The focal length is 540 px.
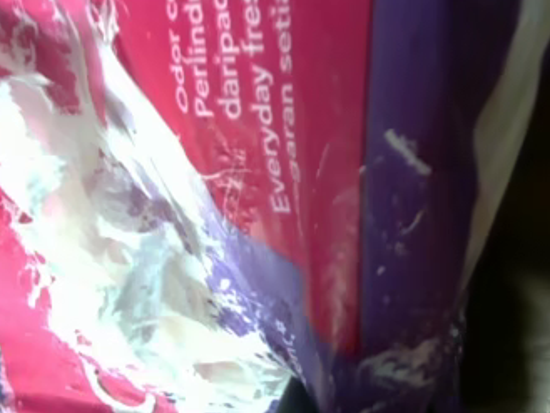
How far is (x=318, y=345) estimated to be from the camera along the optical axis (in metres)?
0.066

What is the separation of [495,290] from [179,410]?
6.6cm

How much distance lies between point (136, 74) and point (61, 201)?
30 millimetres

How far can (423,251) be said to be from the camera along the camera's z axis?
2.41 inches

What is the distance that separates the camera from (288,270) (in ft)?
0.219

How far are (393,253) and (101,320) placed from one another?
5.6 cm

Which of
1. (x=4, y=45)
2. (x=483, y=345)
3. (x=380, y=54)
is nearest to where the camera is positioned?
(x=380, y=54)

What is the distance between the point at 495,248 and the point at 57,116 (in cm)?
8.4

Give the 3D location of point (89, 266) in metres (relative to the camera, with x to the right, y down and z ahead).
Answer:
(-0.030, 0.010, 0.093)

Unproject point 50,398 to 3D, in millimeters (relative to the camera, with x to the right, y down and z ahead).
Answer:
(-44, 38, 112)

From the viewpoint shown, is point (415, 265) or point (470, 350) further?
point (470, 350)

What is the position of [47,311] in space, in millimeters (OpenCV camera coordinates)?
(-40, 19, 102)

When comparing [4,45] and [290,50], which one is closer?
[290,50]

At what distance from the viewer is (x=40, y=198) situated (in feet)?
0.309

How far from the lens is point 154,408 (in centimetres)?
10.1

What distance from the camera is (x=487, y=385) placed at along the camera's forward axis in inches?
4.44

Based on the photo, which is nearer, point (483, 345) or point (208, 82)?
point (208, 82)

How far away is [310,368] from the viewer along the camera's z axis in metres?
0.068

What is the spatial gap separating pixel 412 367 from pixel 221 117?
1.49 inches

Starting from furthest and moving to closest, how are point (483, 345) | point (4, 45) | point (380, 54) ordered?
point (483, 345) > point (4, 45) > point (380, 54)

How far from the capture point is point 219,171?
6.9 cm

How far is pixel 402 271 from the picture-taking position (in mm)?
62

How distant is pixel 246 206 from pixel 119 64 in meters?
0.026
